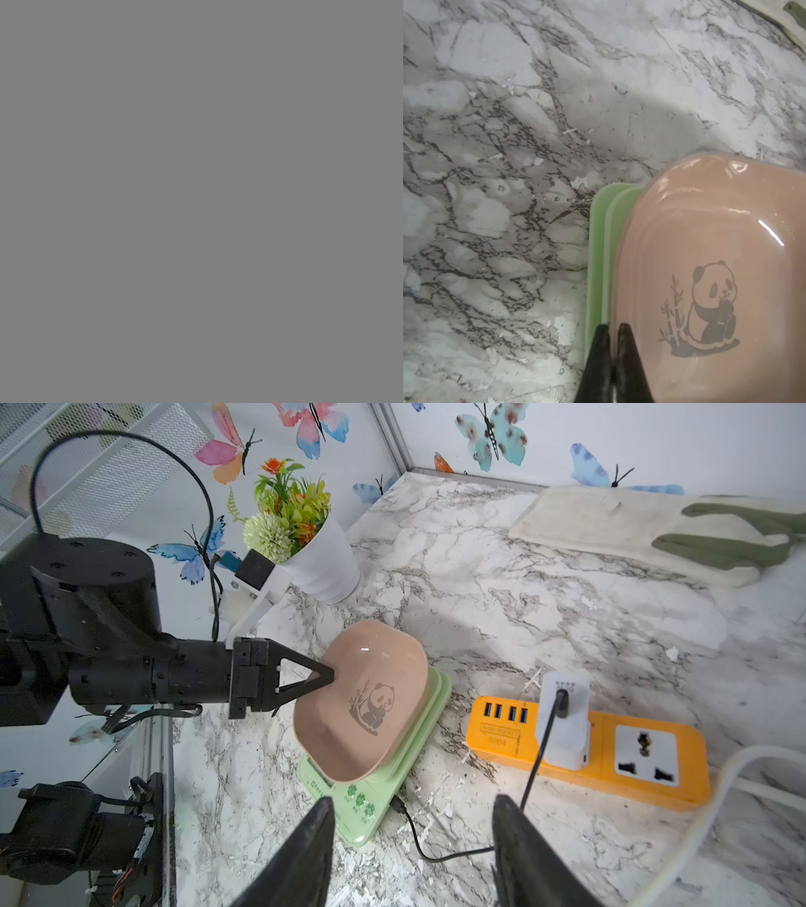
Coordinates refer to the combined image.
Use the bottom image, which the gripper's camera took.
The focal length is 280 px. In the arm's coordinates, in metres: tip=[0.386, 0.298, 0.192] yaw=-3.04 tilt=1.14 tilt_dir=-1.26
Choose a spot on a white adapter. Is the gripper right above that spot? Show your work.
White adapter: pixel (562, 726)
Going straight down, the gripper lands at: (498, 850)
Gap right in the image: about 0.064 m
Gap up in the image: about 0.058 m
Image right, in the arm's axes = (cos(yaw), sin(yaw)) = (cos(-3.04), sin(-3.04)) = (-0.995, -0.101)
Image up, in the arm's axes = (-sin(yaw), cos(yaw)) = (0.101, -0.995)
Move = gap right * image right + gap up * image up = 0.064 * (-0.995, -0.101) + 0.058 * (0.101, -0.995) = (-0.058, -0.064) m
New position = tip + move = (0.386, 0.298) + (-0.058, -0.064) = (0.328, 0.234) m
Length of the move = sqrt((-0.058)^2 + (-0.064)^2) = 0.086 m
Lined up (within 0.02 m)? 0.086 >= 0.02, so no
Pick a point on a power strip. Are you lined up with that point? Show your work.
Power strip: pixel (492, 739)
Going straight down, the gripper lands at: (498, 850)
Gap right in the image: about 0.017 m (as if seen from straight overhead; perspective puts the point's pixel left of the landing spot)
Gap up in the image: about 0.066 m
Image right, in the arm's axes = (cos(yaw), sin(yaw)) = (cos(-3.04), sin(-3.04)) = (-0.995, -0.101)
Image up, in the arm's axes = (-sin(yaw), cos(yaw)) = (0.101, -0.995)
Move = gap right * image right + gap up * image up = 0.017 * (-0.995, -0.101) + 0.066 * (0.101, -0.995) = (-0.010, -0.067) m
New position = tip + move = (0.386, 0.298) + (-0.010, -0.067) = (0.376, 0.231) m
Length of the move = sqrt((-0.010)^2 + (-0.067)^2) = 0.068 m
Lined up (within 0.02 m)? 0.068 >= 0.02, so no
